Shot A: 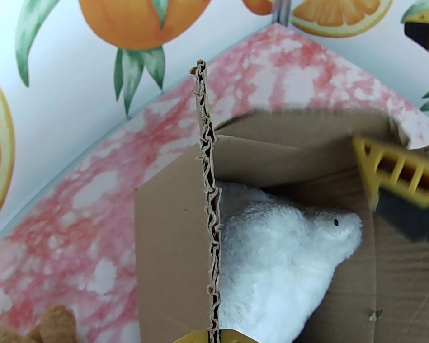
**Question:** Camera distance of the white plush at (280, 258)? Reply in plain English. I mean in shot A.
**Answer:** 0.171m or so.

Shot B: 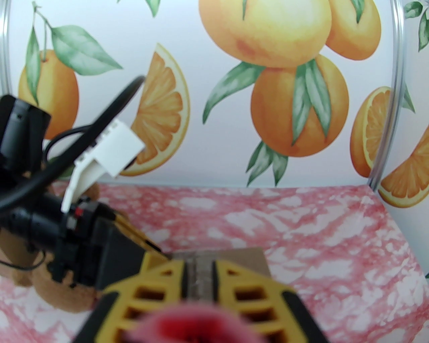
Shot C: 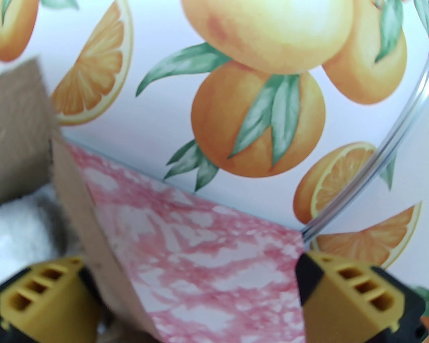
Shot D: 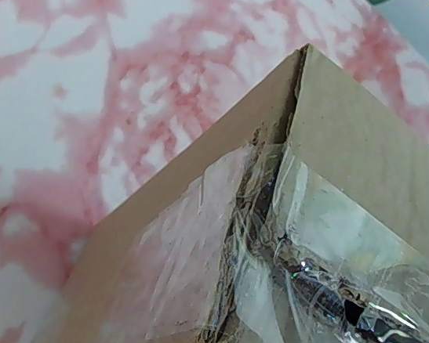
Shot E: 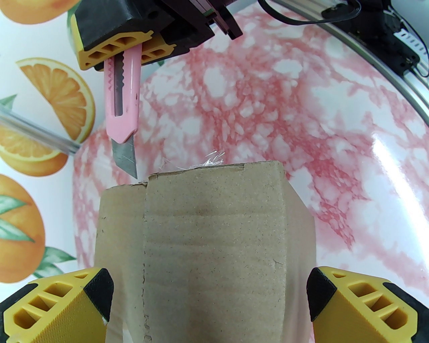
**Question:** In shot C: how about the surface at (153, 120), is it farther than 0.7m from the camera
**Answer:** No.

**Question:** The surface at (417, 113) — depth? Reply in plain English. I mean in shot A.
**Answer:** The surface at (417, 113) sits about 0.497m away.

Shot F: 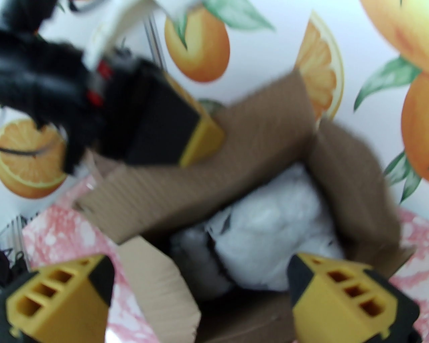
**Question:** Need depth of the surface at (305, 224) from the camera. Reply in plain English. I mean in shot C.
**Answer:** Approximately 0.573m.

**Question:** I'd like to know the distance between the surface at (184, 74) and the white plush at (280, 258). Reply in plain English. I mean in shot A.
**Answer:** Best guess: 0.467m.

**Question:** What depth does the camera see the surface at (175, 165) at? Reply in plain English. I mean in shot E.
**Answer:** Looks like 0.357m.

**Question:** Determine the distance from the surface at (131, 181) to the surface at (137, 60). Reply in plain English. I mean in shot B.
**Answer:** approx 0.331m

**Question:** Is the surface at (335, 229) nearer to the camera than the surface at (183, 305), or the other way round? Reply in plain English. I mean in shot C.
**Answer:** It's the surface at (183, 305).

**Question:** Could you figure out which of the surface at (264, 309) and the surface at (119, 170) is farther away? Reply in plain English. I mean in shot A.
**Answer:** The surface at (119, 170).

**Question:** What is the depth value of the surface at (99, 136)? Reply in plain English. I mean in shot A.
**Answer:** 0.494m from the camera.

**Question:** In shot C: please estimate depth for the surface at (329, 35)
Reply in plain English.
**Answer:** The depth is 0.294m.

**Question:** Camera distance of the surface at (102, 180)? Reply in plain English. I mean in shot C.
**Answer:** Maybe 0.434m.

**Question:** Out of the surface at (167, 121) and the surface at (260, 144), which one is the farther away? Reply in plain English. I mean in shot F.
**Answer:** The more distant is the surface at (260, 144).

